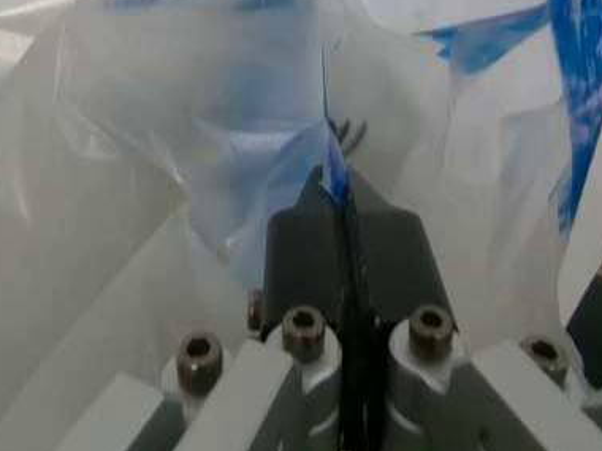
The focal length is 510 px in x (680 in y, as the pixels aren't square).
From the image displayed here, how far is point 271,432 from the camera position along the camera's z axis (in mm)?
73

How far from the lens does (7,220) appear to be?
28.3 cm

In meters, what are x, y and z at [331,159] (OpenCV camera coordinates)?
(0.009, -0.014, 0.144)

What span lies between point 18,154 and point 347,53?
20.2cm

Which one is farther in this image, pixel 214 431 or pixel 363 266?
pixel 363 266

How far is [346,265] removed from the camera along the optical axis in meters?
0.108

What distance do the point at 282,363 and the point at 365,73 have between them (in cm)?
28.7

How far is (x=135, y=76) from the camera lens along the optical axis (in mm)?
258

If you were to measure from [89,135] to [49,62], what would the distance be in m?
0.034

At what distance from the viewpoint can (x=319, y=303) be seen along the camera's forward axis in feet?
0.314

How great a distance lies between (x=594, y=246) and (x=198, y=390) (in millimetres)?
632

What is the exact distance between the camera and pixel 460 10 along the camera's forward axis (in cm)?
36.6

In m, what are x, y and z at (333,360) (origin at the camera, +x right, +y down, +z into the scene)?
(0.005, 0.017, 0.088)

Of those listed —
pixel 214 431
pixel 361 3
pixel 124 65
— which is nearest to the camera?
pixel 214 431

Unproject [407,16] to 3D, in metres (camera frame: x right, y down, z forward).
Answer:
(0.073, -0.107, 0.350)

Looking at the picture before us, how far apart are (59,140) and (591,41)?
264mm

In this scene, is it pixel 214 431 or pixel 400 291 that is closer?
pixel 214 431

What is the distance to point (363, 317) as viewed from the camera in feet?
0.314

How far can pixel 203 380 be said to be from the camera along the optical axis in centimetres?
8.7

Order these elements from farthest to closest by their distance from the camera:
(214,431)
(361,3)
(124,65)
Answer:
(361,3), (124,65), (214,431)

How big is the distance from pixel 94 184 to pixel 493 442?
0.818 ft

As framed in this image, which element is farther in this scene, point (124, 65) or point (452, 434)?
point (124, 65)

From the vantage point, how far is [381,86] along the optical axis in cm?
35.0
